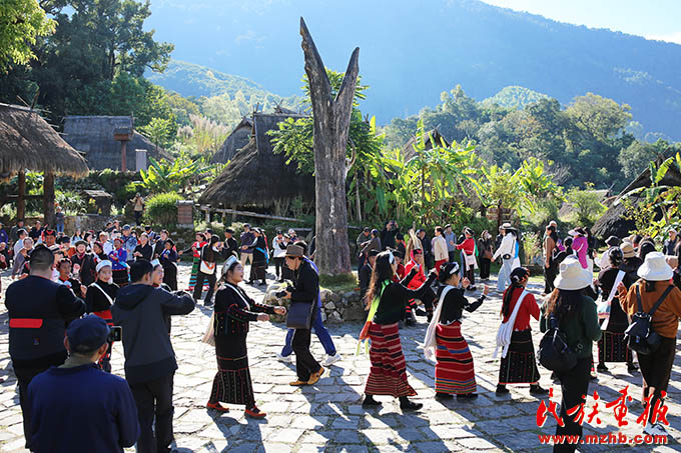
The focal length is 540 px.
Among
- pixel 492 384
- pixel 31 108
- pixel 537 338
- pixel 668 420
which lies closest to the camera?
pixel 668 420

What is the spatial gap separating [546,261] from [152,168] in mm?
17568

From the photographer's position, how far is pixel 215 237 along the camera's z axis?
1073cm

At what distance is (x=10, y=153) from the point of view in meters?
15.9

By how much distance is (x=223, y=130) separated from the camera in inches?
1955

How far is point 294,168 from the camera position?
20641mm

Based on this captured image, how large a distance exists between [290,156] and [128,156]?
17.1 meters

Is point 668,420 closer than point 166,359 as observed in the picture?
No

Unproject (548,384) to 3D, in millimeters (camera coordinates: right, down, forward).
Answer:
(2451, 1867, 6320)

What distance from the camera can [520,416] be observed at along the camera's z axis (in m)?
5.39

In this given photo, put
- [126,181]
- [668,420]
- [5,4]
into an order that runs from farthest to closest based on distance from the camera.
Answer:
[126,181] > [5,4] > [668,420]

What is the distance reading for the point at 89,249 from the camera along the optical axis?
9.07 meters

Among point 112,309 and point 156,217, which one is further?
point 156,217

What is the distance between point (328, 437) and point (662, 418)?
3.15m

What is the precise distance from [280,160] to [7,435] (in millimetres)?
16516

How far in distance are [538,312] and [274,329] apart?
4.68m

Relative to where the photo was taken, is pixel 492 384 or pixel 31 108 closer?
pixel 492 384

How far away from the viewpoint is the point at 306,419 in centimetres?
539

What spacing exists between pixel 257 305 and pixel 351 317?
169 inches

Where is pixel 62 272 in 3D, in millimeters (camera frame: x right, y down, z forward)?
(-3185, 528, 6141)

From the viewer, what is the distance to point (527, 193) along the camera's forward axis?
72.2 feet

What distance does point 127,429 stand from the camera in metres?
2.93

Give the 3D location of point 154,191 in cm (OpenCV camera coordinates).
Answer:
(-807, -152, 2328)
